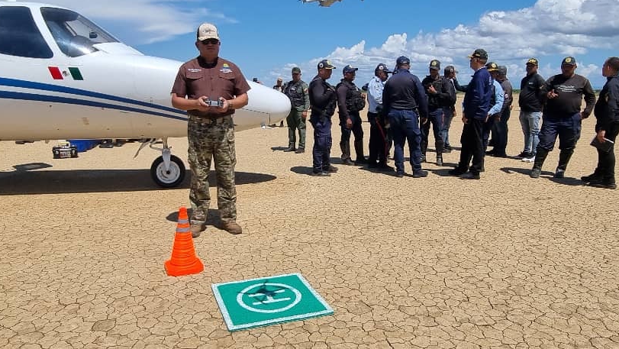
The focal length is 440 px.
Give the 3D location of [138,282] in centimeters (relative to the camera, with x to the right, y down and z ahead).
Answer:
(-147, 92, 380)

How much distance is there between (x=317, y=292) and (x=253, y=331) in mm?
732

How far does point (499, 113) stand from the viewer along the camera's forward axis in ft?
33.0

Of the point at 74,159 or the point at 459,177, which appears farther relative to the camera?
the point at 74,159

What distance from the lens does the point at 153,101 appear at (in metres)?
6.32

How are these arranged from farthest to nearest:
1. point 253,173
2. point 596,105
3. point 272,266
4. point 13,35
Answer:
1. point 253,173
2. point 596,105
3. point 13,35
4. point 272,266

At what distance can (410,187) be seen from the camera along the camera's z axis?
7525 mm

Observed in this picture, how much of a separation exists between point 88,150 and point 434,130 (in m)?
8.58

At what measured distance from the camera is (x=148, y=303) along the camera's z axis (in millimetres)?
3432

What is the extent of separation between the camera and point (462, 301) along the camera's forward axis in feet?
11.5

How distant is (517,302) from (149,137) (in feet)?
18.2

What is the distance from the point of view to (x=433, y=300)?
3524mm

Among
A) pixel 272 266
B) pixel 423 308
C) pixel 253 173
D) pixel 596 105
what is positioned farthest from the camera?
pixel 253 173

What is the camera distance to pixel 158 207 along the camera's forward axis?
6.16m

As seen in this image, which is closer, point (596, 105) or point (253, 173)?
point (596, 105)

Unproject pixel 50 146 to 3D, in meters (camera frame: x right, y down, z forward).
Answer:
(-7.90, -0.86, 13.34)

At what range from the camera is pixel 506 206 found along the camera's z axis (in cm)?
629

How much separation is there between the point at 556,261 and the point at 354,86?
582 cm

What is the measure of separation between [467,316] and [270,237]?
230cm

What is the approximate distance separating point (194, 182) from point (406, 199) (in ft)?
10.6

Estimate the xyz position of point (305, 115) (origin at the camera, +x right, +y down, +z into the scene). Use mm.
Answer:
(-89, -1300, 9755)

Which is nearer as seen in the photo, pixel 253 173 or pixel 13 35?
pixel 13 35

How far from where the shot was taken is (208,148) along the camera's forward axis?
4.92m
